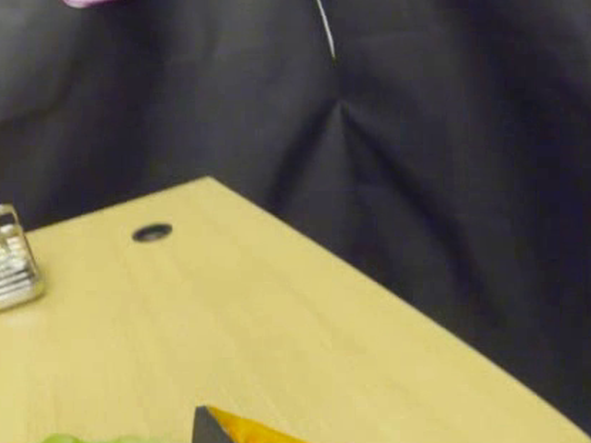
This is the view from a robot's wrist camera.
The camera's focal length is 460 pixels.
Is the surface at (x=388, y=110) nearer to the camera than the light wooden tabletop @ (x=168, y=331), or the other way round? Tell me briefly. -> That's the light wooden tabletop @ (x=168, y=331).
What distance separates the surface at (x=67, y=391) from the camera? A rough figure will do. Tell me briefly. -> I'd say 12 inches.
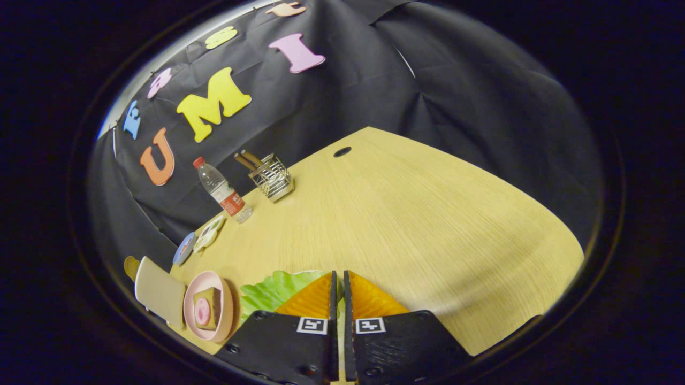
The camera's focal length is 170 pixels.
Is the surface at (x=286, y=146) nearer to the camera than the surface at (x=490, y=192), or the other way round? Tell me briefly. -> That's the surface at (x=490, y=192).
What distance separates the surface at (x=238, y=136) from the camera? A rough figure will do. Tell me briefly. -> I'd say 24 inches.
